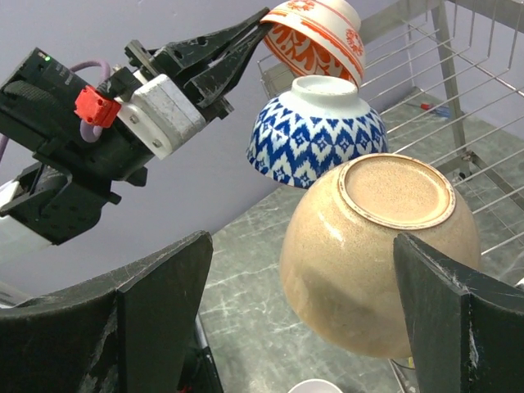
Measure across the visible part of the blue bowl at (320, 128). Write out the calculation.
Real size ≈ 9.7 cm
Edge pixels: (248, 157), (366, 103)
Size in the image = sqrt((366 - 248)^2 + (157 - 103)^2) = 130 px
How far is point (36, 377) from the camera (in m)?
0.059
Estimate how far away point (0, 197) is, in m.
0.333
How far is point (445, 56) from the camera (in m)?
0.493
